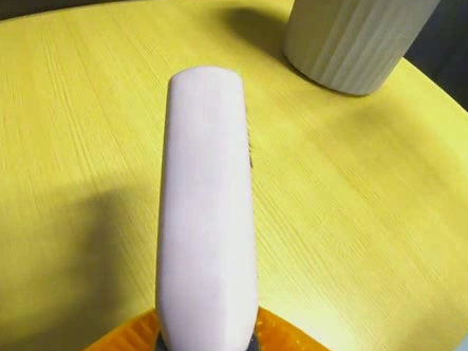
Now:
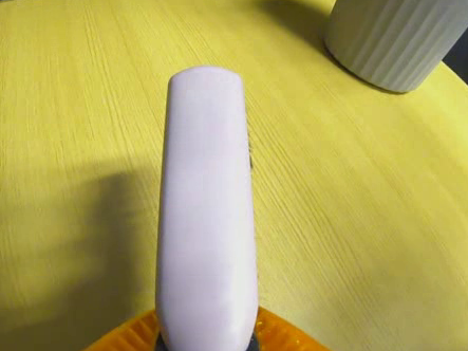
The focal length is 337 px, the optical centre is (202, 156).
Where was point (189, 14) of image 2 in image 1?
[147, 32]
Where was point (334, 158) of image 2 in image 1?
[297, 167]
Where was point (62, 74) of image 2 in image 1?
[25, 103]
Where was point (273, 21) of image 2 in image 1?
[230, 34]
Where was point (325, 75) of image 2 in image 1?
[286, 84]
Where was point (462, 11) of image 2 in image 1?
[418, 8]
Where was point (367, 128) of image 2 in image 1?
[329, 134]
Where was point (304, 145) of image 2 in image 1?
[266, 157]
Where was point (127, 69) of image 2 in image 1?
[87, 94]
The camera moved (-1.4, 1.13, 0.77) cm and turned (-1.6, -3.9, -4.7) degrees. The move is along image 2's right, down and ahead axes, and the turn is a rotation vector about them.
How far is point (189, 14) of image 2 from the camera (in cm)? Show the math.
Match in image 1: (147, 32)
Lens distortion: too large to triangulate
Estimated depth ≈ 45.5 cm
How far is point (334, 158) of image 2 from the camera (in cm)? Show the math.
Match in image 1: (297, 167)
Lens distortion: too large to triangulate
Estimated depth ≈ 32.0 cm
